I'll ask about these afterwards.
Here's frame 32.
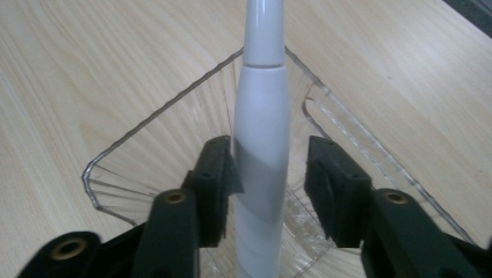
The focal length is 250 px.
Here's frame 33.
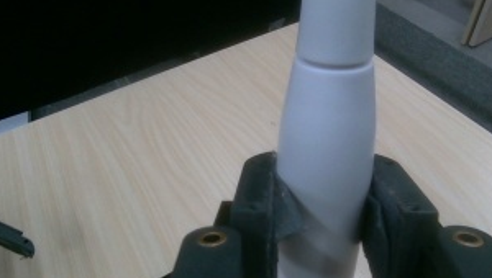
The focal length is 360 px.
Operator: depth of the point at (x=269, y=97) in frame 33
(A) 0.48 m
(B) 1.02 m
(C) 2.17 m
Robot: A
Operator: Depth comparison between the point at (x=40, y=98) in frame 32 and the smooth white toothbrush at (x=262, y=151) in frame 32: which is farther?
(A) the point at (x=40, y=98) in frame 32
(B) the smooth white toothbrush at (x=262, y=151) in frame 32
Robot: A
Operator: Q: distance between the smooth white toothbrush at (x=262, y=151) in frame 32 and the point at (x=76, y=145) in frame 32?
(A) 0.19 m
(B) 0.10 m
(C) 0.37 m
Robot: A
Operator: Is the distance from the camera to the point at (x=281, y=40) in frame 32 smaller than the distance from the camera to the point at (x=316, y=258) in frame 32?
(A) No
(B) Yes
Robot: B
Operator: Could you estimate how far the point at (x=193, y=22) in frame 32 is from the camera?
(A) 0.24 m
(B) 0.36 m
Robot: A
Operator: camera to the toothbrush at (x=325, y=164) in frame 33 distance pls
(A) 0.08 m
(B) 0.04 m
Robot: A
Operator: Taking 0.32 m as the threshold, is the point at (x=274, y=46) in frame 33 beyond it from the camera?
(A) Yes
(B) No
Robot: A
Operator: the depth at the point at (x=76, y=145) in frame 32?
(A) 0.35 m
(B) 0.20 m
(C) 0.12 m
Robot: B
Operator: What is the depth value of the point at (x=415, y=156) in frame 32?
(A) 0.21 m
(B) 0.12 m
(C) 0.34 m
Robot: A
